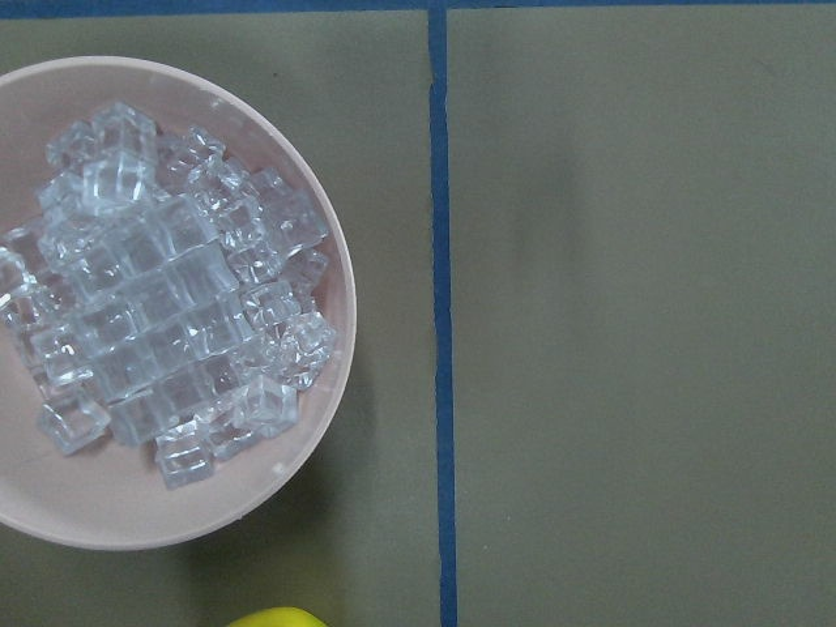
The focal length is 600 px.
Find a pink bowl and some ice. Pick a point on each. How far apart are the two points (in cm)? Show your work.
Pink bowl: at (102, 497), depth ≈ 28.8 cm
Ice: at (73, 418), depth ≈ 29.7 cm
Difference in the image plane ≈ 4.1 cm
Depth difference = 29.7 - 28.8 = 0.9 cm
Total distance = √(difference in the image plane² + depth difference²) = √(4.1² + 0.9²) = 4.2 cm
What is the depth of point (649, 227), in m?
0.342
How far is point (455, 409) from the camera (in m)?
0.350
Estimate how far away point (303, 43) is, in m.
0.330
